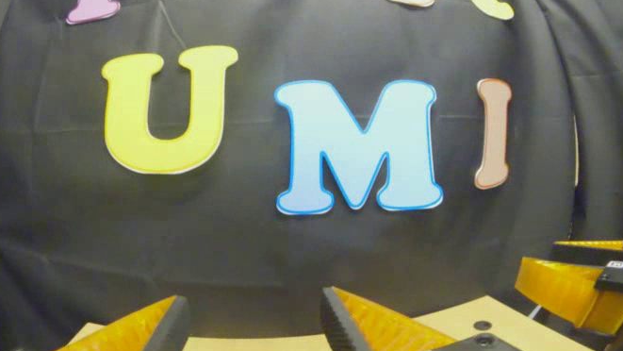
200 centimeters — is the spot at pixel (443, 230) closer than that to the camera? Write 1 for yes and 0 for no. 1
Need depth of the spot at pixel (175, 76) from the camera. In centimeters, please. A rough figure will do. 66
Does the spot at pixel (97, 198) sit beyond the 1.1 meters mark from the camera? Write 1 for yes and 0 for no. 0
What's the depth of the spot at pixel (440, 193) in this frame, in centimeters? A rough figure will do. 76
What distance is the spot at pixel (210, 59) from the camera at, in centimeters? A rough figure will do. 66
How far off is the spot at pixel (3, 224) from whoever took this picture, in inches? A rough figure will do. 22
